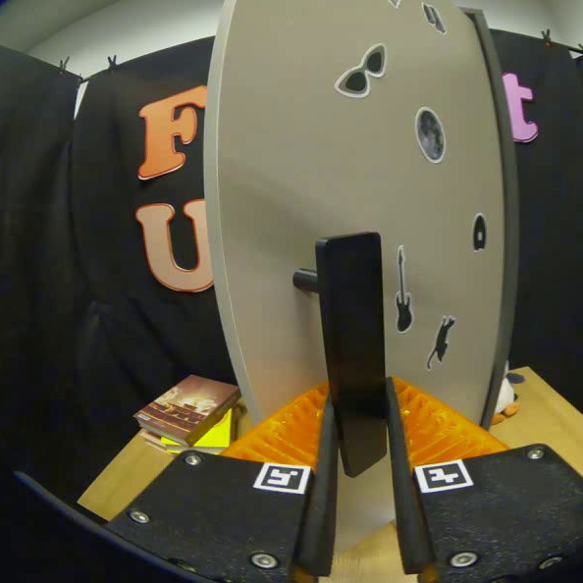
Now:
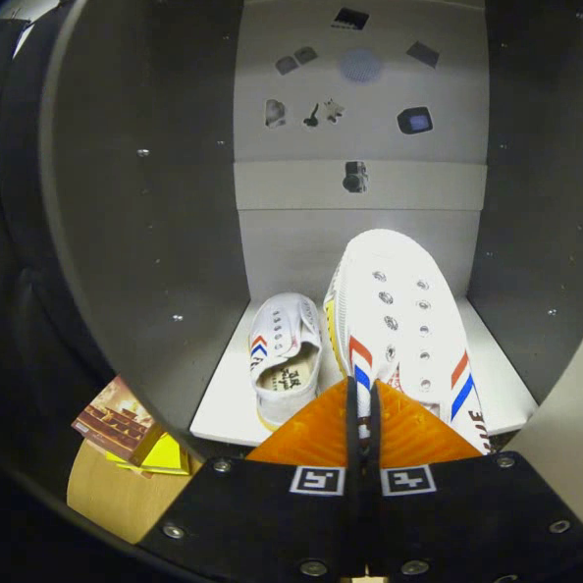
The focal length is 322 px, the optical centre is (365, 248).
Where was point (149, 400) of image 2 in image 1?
[247, 340]
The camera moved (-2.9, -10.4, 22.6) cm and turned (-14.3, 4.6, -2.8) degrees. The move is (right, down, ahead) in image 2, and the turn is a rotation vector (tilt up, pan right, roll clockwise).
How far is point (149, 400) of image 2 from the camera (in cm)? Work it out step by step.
Same point in image 1: (247, 340)
Lens distortion: too large to triangulate
Depth ≈ 18.1 cm
